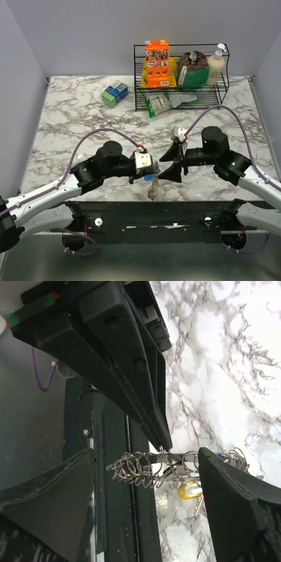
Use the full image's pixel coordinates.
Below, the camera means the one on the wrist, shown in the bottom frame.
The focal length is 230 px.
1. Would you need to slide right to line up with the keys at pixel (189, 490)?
Yes
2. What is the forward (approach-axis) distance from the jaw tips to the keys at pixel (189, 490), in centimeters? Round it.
6
